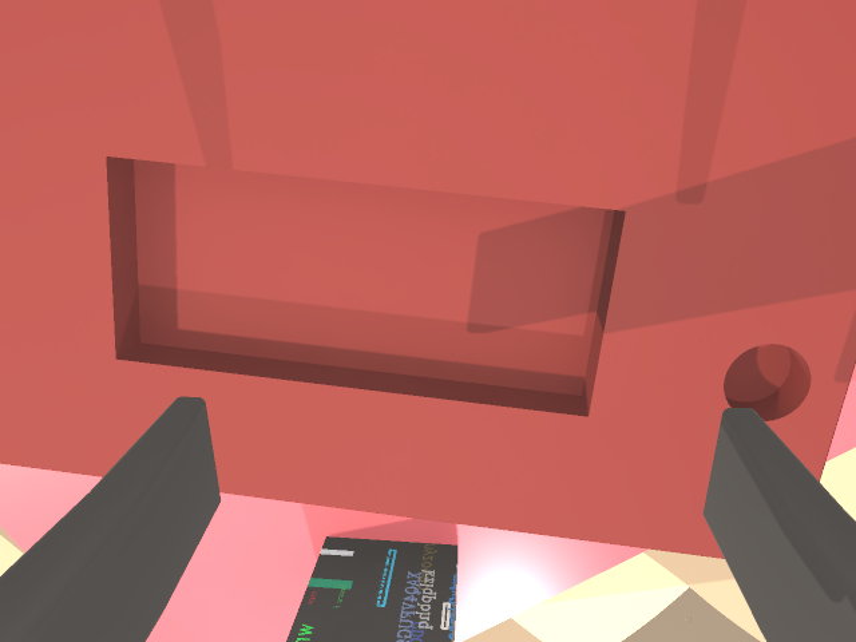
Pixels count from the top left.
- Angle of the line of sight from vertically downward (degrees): 18
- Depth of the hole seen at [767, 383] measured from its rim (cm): 0.9
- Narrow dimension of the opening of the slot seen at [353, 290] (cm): 3.8
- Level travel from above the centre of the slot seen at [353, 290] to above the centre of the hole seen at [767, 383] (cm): 7.5
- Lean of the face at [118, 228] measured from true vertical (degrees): 0
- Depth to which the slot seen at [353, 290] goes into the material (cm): 1.0
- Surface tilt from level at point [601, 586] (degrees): 0
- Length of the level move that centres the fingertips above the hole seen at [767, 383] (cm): 5.3
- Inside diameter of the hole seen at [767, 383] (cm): 1.5
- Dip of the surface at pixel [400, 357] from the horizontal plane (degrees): 0
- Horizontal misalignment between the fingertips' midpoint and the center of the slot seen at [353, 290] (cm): 2.5
